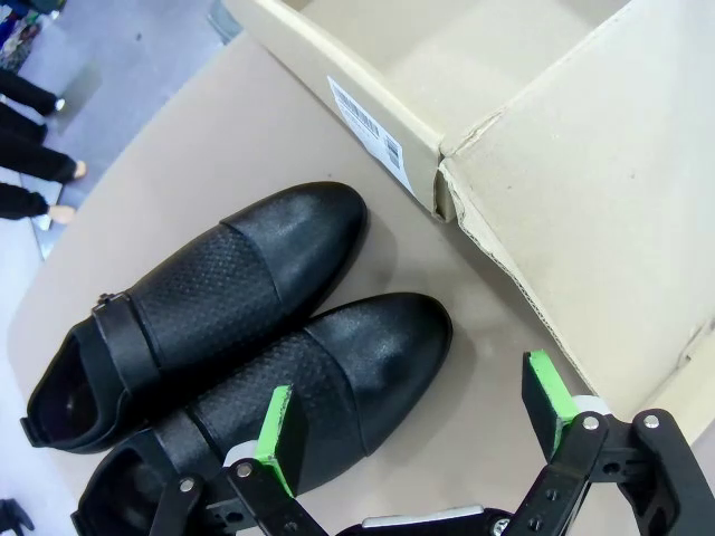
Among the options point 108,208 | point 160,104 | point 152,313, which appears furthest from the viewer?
point 160,104

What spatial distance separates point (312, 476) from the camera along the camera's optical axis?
214mm

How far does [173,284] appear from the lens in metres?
0.212

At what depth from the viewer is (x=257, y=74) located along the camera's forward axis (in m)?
0.273

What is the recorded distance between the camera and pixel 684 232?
0.161 metres

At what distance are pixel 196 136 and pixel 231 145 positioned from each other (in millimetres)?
37

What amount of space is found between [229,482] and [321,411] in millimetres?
118

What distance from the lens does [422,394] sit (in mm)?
227

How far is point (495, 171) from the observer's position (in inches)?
5.29

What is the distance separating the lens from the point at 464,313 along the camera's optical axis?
23.6 centimetres

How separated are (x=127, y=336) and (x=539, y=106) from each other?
220mm

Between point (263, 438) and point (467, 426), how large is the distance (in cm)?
15.9

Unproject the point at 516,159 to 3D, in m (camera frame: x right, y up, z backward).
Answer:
(0.054, 0.046, -0.134)

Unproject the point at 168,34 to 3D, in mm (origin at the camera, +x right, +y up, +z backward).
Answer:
(-882, 1126, -1387)

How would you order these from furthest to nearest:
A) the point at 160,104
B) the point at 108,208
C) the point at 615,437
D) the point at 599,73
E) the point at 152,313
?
the point at 160,104
the point at 108,208
the point at 152,313
the point at 599,73
the point at 615,437

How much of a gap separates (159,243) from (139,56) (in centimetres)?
175.6

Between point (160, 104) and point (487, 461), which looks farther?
point (160, 104)

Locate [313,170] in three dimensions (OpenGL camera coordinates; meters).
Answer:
(-0.036, 0.078, -0.259)

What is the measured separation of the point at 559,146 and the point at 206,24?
1.774 m

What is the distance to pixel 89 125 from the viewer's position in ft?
4.756

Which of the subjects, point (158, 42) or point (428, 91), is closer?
point (428, 91)

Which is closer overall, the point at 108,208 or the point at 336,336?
the point at 336,336

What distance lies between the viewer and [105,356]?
181 mm
